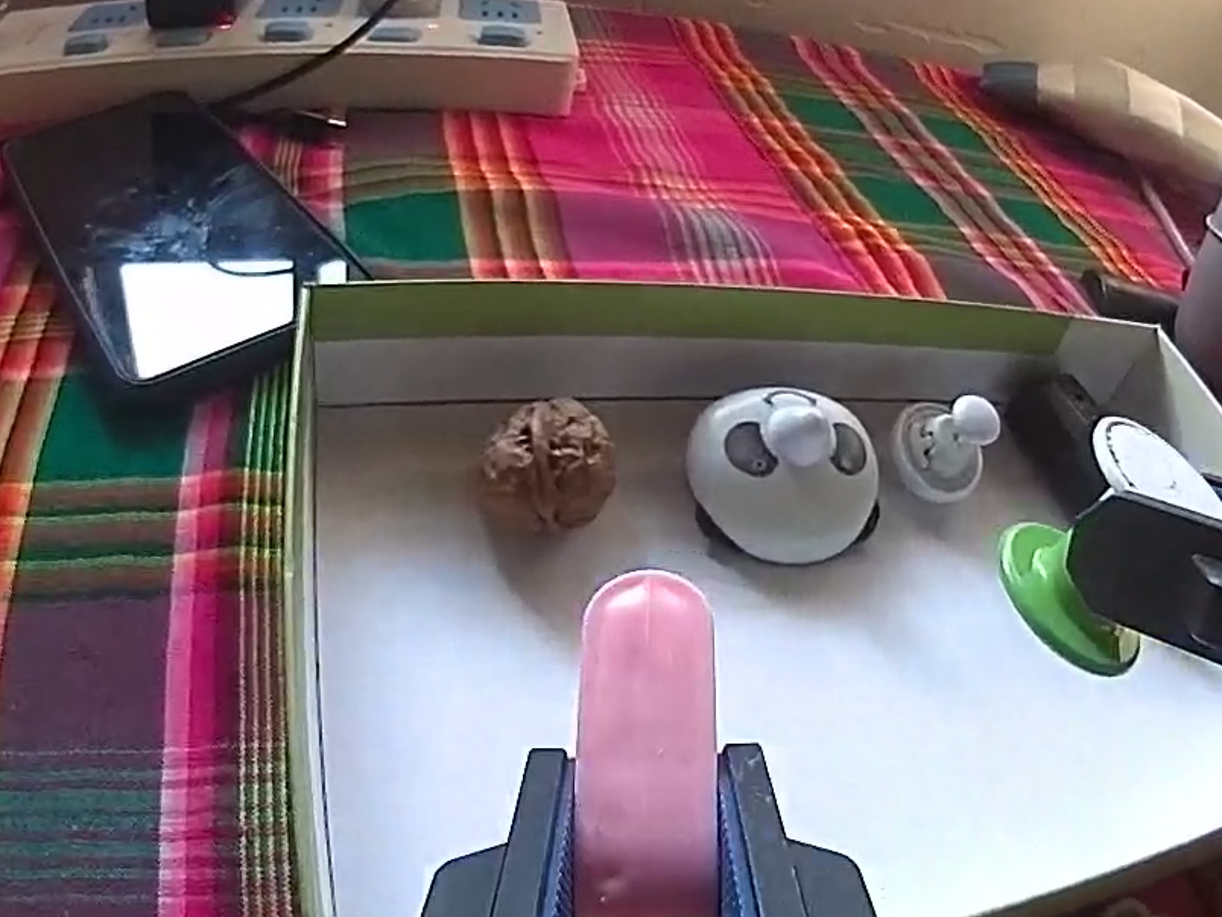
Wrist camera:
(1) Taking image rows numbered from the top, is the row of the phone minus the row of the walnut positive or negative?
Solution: negative
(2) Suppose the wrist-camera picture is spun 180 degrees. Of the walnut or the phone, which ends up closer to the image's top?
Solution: the walnut
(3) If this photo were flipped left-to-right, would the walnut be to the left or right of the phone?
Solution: left
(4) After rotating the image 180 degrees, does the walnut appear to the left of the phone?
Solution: yes
